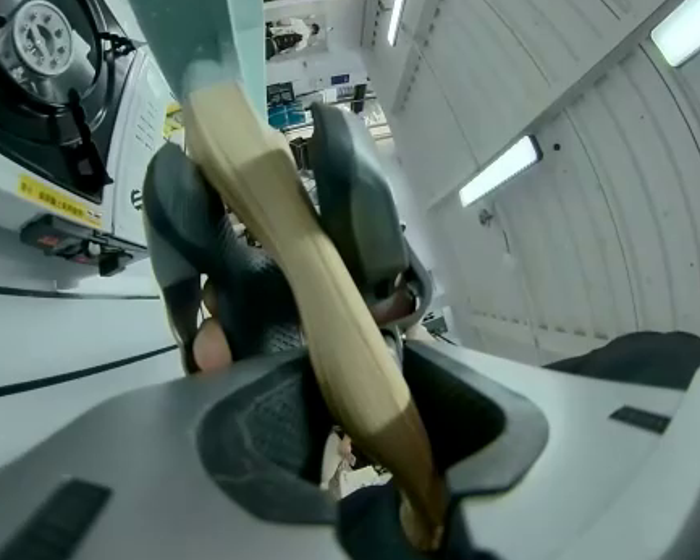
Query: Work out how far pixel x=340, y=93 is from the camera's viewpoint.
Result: 376.3 cm
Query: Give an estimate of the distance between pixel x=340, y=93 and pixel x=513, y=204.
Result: 379.7 cm
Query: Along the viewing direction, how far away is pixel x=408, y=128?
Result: 340.9 cm
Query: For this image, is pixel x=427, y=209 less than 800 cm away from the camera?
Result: yes
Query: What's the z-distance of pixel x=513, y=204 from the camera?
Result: 198.0 cm
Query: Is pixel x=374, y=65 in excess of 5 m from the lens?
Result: no
